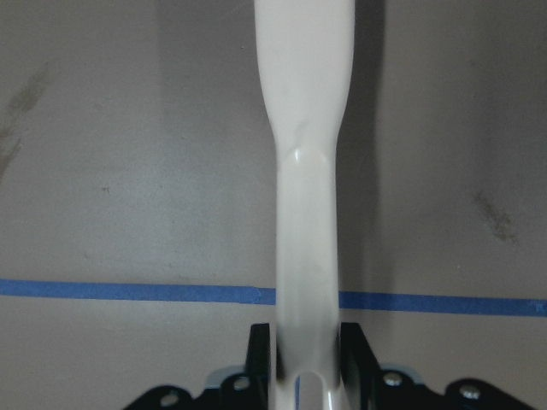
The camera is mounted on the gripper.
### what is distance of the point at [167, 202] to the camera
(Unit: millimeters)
About 219 millimeters.

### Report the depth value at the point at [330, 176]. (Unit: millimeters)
About 151 millimeters.

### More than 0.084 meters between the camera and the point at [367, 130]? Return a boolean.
True

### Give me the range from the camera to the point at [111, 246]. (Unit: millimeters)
About 225 millimeters.

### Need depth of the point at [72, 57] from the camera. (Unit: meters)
About 0.209 meters.

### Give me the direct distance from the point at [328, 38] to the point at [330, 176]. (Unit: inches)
About 2.0 inches.

